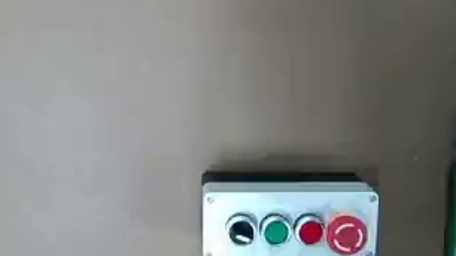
[INFO] the red button seen at column 347, row 235 aperture needed: 1.5 inches
